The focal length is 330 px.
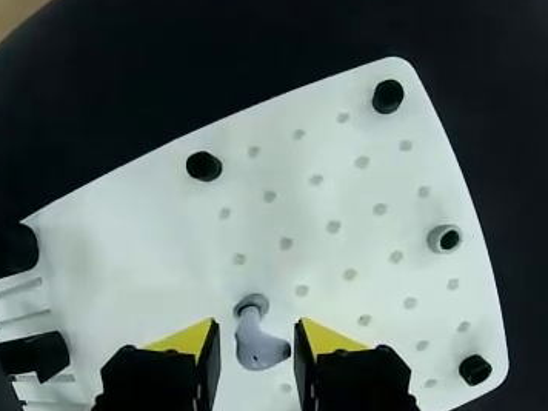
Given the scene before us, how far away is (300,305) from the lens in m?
0.13

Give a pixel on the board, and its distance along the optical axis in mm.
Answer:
(317, 187), 128 mm

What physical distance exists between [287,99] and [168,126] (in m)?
0.06

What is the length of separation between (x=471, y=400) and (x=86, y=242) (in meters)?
0.20

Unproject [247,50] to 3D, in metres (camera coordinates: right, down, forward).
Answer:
(-0.013, -0.075, 0.145)

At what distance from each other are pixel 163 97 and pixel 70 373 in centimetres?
16.4

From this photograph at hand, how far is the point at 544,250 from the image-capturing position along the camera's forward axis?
11.3 cm

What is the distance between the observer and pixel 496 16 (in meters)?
0.12

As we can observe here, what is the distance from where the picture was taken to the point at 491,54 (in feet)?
0.41

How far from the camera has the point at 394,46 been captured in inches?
5.22

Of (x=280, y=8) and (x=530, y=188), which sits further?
(x=280, y=8)

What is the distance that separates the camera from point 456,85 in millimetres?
126

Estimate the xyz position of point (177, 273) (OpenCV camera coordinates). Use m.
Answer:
(-0.042, 0.029, 0.135)

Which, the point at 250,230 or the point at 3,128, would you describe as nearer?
the point at 250,230

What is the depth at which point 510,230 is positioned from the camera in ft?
0.39

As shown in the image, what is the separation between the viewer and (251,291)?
0.425 feet

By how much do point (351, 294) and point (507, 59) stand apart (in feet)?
0.46

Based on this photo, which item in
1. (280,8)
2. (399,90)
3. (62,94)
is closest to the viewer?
(399,90)

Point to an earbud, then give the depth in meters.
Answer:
[254,342], 0.094 meters
